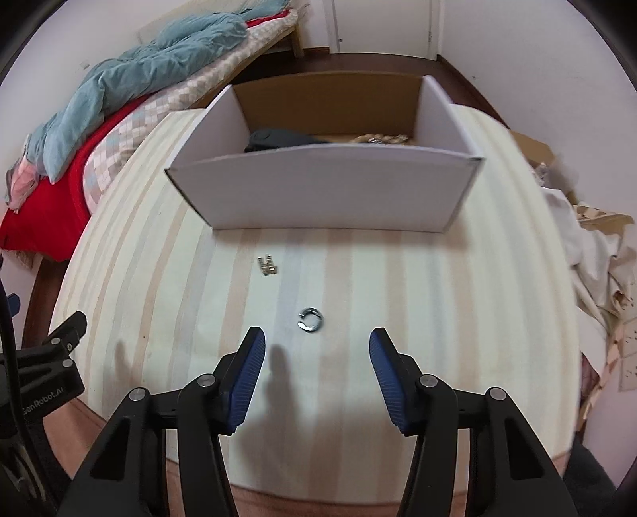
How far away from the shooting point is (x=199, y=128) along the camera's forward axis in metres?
0.141

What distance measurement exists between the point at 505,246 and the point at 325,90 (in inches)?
7.75

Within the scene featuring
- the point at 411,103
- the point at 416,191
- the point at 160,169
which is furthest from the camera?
the point at 160,169

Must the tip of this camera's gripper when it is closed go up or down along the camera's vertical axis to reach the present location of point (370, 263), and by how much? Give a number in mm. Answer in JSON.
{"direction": "up", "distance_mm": 41}

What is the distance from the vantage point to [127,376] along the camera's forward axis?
0.138 meters

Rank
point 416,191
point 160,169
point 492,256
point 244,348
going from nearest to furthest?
point 244,348 → point 416,191 → point 492,256 → point 160,169

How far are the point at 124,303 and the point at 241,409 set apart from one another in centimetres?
17.4

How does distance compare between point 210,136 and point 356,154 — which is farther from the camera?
point 210,136

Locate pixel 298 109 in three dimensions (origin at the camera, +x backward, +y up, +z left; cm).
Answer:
(-19.1, 14.9, 1.7)

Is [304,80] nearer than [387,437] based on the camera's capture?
No

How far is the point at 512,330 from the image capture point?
12.2cm

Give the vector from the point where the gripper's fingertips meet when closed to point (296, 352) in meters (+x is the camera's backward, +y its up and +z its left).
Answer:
(-0.008, -0.011, 0.013)

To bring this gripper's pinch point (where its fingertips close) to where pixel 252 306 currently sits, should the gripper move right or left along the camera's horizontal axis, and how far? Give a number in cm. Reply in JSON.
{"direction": "left", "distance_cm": 4.2}

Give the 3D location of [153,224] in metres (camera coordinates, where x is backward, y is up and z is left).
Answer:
(-0.200, 0.046, 0.161)

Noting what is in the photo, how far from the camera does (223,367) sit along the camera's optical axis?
8.1 centimetres

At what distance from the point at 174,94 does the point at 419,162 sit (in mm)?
615

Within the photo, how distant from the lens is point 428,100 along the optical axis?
5.86 inches

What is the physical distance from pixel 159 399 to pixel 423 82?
0.263 meters

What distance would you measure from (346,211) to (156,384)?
17.9 centimetres

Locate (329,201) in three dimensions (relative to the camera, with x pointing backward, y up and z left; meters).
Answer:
(-0.143, 0.041, -0.008)

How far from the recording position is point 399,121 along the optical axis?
190 mm

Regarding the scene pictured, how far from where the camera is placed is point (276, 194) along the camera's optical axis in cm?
14.0

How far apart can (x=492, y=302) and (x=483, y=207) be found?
83mm

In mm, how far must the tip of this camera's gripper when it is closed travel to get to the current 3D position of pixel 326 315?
18

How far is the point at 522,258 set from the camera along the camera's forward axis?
0.141 metres

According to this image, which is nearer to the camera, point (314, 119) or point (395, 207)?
point (395, 207)

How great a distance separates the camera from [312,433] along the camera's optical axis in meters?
0.115
